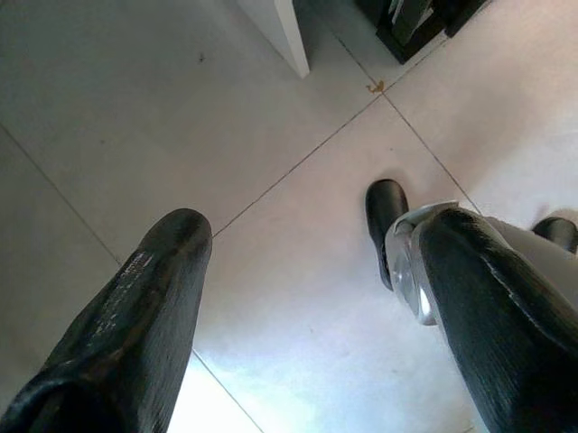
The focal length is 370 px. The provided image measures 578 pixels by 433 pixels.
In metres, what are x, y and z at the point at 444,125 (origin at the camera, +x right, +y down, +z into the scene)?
(0.247, -0.146, 0.594)

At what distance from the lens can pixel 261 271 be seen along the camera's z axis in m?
0.642

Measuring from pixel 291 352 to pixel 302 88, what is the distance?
1.491 ft

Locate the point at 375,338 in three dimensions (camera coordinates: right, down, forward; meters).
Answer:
(0.143, 0.212, 0.634)

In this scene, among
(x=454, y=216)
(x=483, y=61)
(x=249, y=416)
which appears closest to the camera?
(x=454, y=216)

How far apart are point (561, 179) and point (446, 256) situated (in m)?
0.638

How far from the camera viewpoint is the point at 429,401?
635 mm

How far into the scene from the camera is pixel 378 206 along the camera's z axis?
23.24 inches

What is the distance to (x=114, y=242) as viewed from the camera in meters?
0.666

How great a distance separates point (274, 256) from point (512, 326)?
1.904 ft

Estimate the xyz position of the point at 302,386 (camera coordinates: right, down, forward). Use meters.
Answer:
(0.019, 0.305, 0.655)

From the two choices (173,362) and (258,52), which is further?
(258,52)

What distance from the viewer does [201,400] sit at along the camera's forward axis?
2.223ft

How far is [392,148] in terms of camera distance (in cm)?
60.4

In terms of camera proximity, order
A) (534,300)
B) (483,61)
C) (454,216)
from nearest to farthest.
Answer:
(534,300)
(454,216)
(483,61)

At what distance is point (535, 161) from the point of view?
0.586m

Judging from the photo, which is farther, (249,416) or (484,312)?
(249,416)

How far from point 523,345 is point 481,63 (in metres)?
0.637

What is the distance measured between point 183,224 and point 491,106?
2.059 feet

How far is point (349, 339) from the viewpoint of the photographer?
0.638m

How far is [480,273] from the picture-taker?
0.073 metres

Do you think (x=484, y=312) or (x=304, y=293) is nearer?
(x=484, y=312)

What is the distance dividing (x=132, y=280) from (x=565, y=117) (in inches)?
27.72
